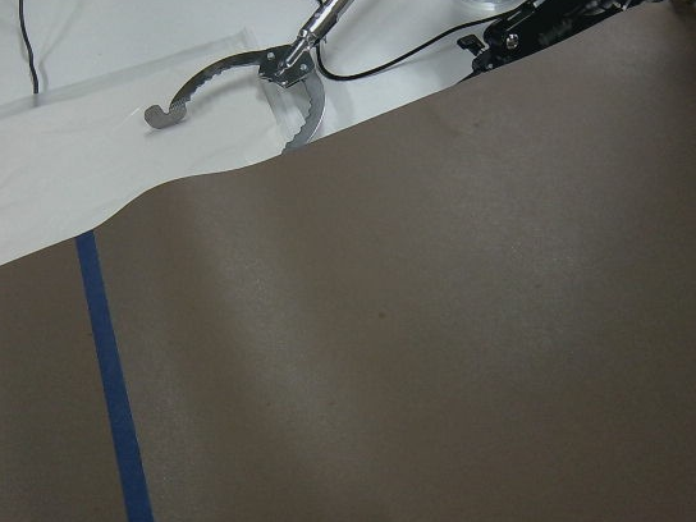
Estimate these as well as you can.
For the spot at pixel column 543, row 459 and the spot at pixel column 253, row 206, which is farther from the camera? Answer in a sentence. When the spot at pixel column 543, row 459 and the spot at pixel column 253, row 206 are compared by camera distance, the farther is the spot at pixel column 253, row 206.
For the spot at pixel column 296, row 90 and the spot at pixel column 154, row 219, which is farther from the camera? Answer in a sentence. When the spot at pixel column 296, row 90 and the spot at pixel column 154, row 219 are compared by camera distance, the farther is the spot at pixel column 296, row 90.
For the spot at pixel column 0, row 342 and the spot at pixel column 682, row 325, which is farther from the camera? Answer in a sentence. When the spot at pixel column 0, row 342 and the spot at pixel column 682, row 325 are compared by camera distance, the farther is the spot at pixel column 0, row 342.
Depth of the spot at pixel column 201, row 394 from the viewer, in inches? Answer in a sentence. From the viewpoint of this photo, the spot at pixel column 201, row 394 is 10.2 inches away.
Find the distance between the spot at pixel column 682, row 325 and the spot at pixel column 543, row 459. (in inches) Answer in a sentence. The spot at pixel column 682, row 325 and the spot at pixel column 543, row 459 sit about 3.3 inches from each other.
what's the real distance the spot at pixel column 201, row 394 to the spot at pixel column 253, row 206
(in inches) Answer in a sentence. In the real scene, the spot at pixel column 201, row 394 and the spot at pixel column 253, row 206 are separated by 4.0 inches, point to point.
